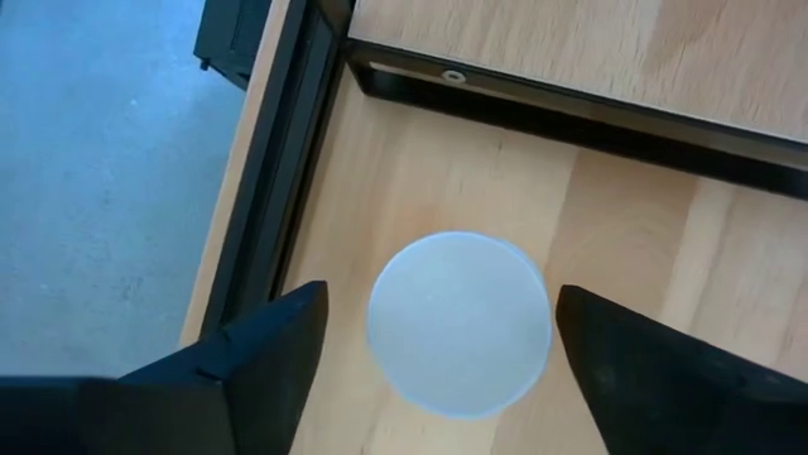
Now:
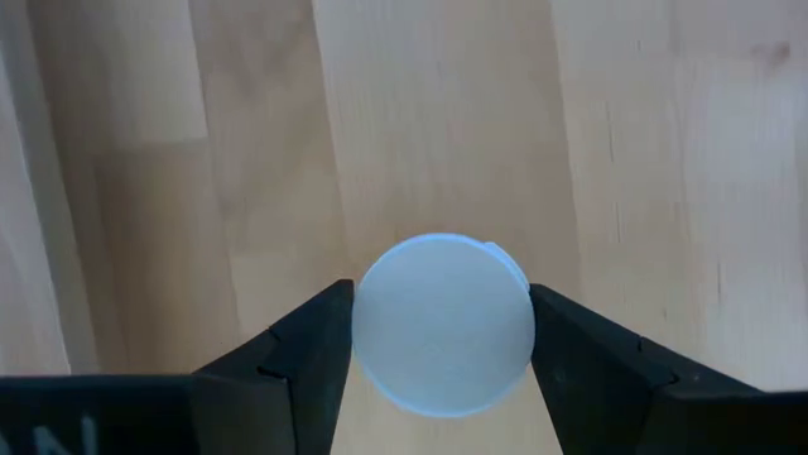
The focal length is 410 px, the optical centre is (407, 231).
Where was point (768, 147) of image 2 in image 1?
out of view
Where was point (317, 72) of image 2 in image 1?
out of view
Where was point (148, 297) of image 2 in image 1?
out of view
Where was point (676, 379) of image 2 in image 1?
on the gripper
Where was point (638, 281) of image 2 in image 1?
out of view
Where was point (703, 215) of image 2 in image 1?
out of view
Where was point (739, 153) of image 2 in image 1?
out of view
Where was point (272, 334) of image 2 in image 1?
on the gripper
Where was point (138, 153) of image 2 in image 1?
out of view
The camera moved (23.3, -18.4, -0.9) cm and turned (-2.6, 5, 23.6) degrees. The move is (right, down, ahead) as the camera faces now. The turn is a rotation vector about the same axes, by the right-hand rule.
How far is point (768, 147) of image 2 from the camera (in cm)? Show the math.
In image 1: out of view, so can't triangulate
Depth by eye ≈ 16.5 cm
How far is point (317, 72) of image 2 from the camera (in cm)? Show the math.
In image 1: out of view, so can't triangulate
Depth by eye ≈ 16.1 cm
